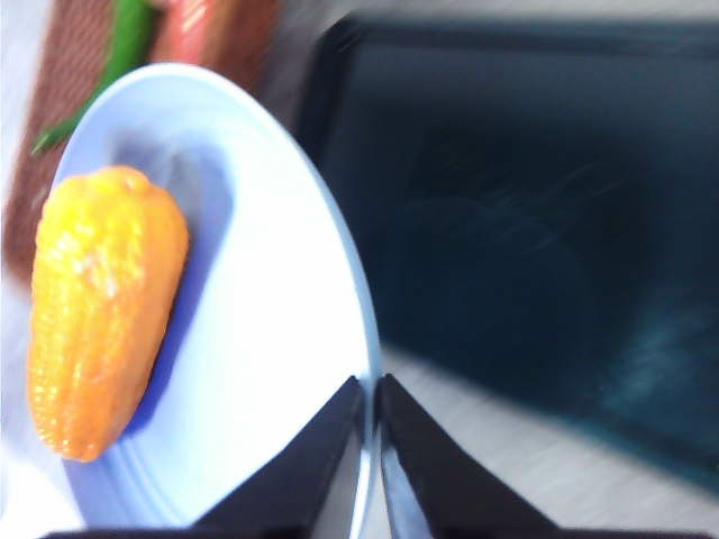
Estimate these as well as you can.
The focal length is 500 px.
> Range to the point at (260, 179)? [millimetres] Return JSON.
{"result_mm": 145}
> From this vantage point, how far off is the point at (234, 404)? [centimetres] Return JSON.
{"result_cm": 15.7}
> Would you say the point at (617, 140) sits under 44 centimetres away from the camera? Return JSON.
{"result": true}
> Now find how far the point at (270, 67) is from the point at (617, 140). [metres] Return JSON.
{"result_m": 0.212}
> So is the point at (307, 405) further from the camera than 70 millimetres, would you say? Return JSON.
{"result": true}
